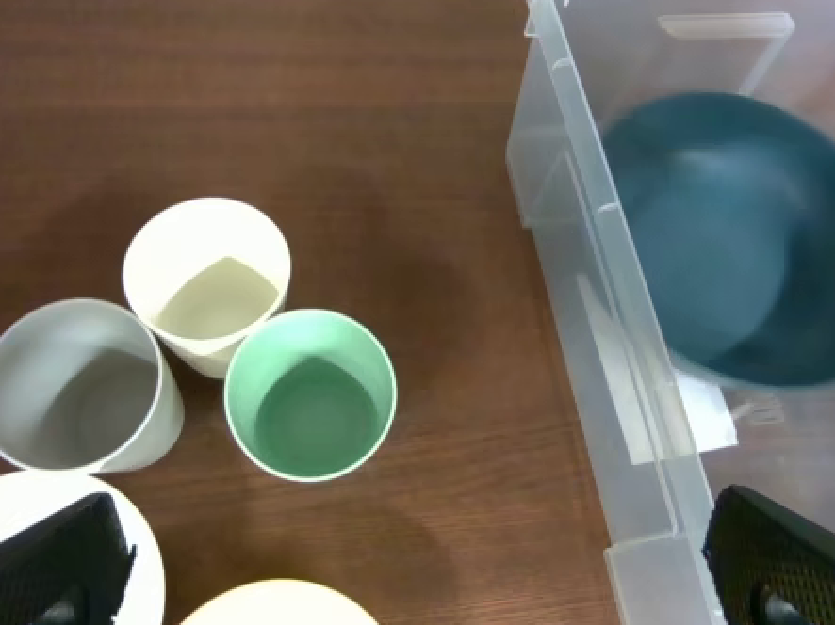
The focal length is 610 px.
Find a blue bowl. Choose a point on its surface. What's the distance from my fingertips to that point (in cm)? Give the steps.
Where the fingertips would meet: pixel (416, 524), depth ~ 9.5 cm
Blue bowl: pixel (758, 219), depth ~ 38.9 cm
Ahead = object depth - fingertip depth = 38.9 - 9.5 = 29.4 cm
Right of the fingertips ~ 21.5 cm
Down from the fingertips ~ -9.1 cm
Distance = sqrt(ahead**2 + right**2 + down**2) = sqrt(29.4**2 + 21.5**2 + (-9.1)**2) = 37.5 cm
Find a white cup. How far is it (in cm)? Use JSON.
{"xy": [206, 272], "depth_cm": 34.5}
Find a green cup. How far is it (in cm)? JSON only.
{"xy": [311, 381], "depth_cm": 35.1}
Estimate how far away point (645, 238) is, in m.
0.384
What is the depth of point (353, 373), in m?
0.341
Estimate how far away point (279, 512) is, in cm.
33.1
